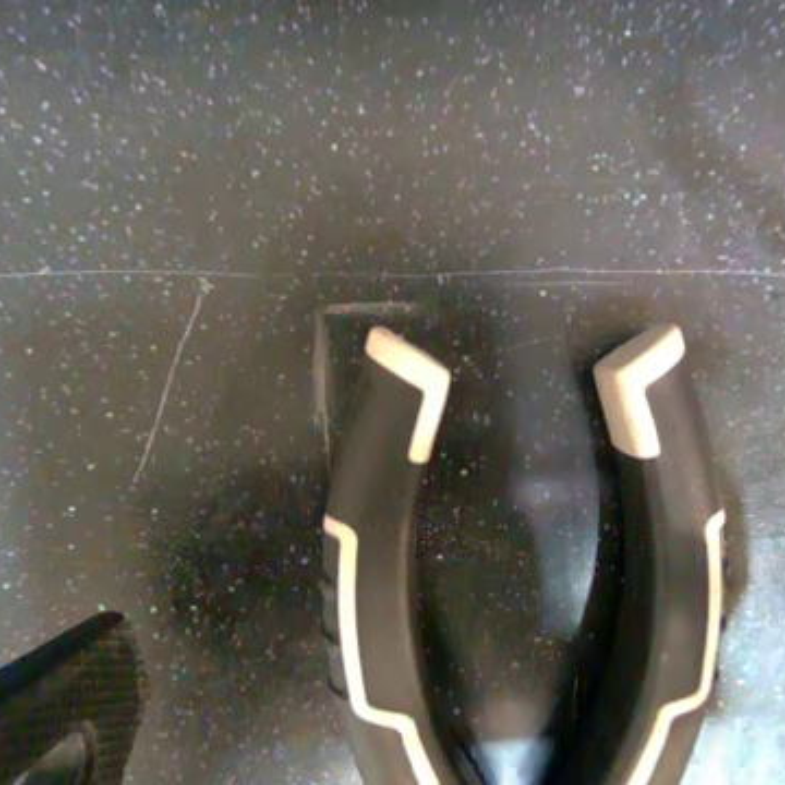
**For alignment with the pliers, would you move the gripper left or right? Return JSON.**
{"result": "right"}

**distance from camera to the pliers? [inches] Round it. Return JSON.**
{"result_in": 4}

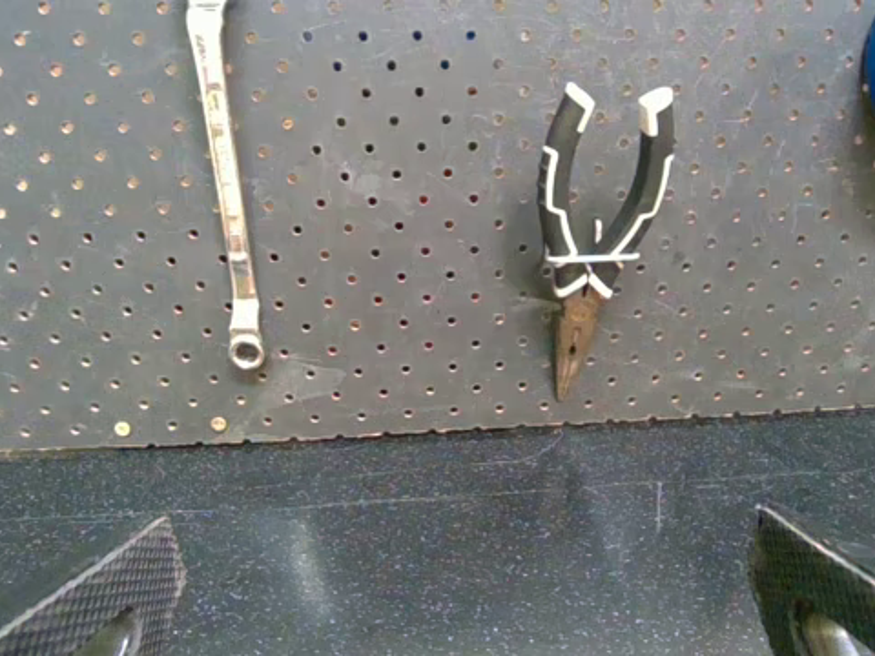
**For alignment with the pegboard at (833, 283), would you move the gripper left or right? Return JSON.**
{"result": "right"}

**distance from camera to the pliers? [inches] Round it. Return JSON.**
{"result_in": 11}

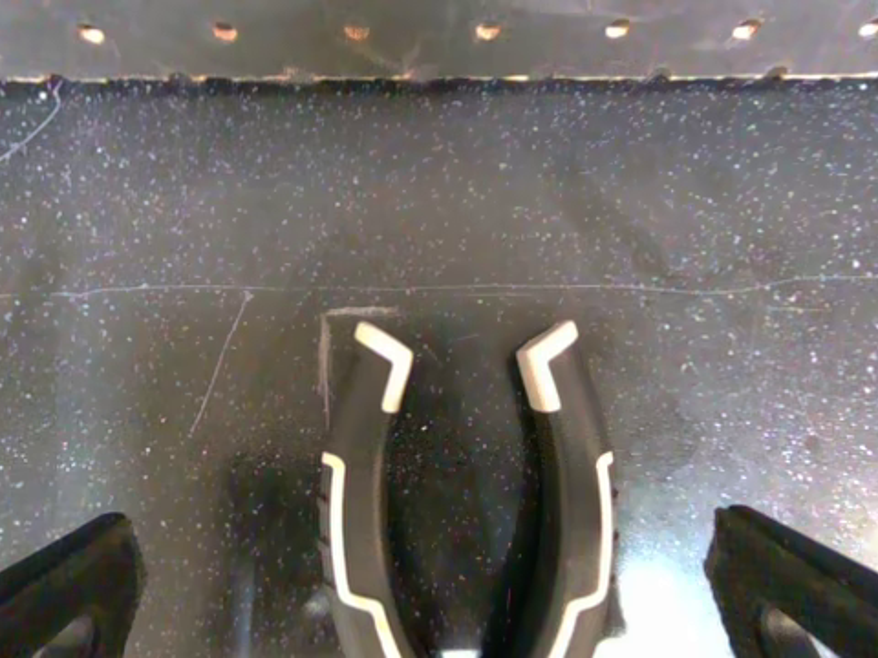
**For alignment with the pliers, would you move the gripper left or right? Return JSON.**
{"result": "right"}

**distance from camera to the pliers? [inches] Round it. Return JSON.**
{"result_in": 4}

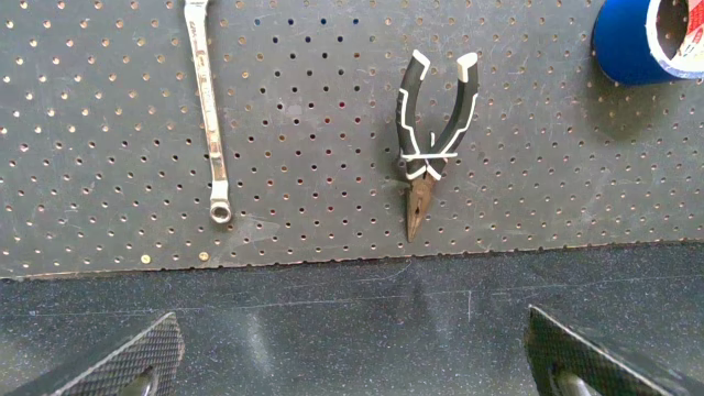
**For alignment with the pliers, would you move the gripper left or right? Return JSON.**
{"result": "right"}

**distance from camera to the pegboard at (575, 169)? [inches] Round it. Return JSON.**
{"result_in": 13}

